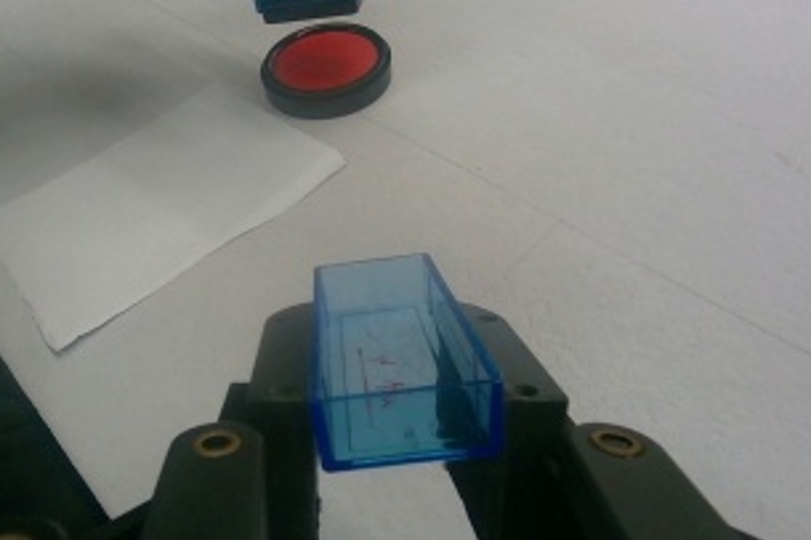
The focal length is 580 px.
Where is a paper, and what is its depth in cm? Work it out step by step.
Location: (97, 238)
Endpoints: (19, 285), (283, 126)
Size in pixels = √((283 − 19)² + (285 − 126)²) = 308 px
Physical size ≈ 14.7 cm
Depth = focal length × physical size ÷ size in pixels = 580 × 14.7 ÷ 308 = 27.7 cm
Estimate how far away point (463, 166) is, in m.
0.261
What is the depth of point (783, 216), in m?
0.221
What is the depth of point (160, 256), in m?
0.255
